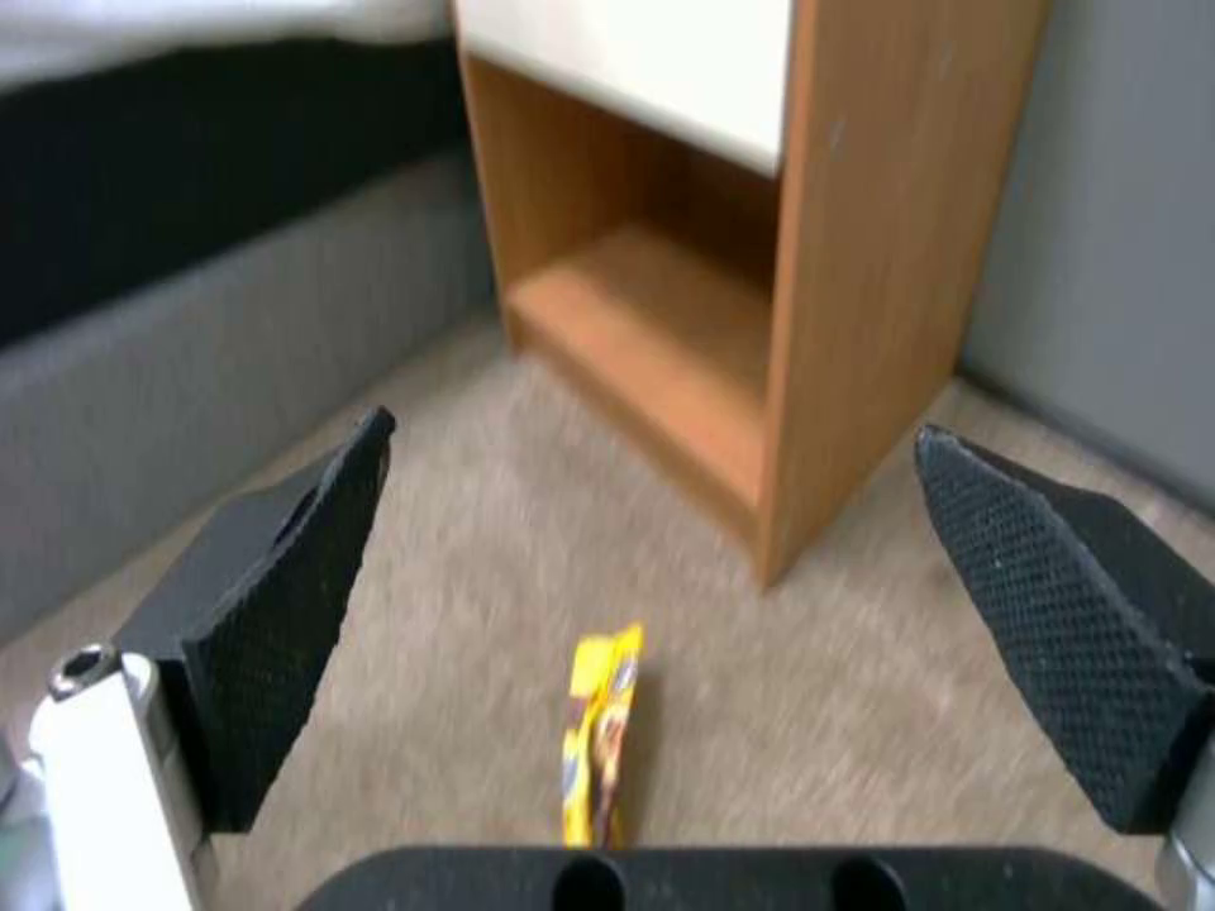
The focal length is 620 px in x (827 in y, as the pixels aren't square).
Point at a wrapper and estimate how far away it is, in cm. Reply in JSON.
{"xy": [603, 734], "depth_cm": 38.1}
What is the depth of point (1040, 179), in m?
0.505
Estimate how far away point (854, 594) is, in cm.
46.8
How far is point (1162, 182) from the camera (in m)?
0.446
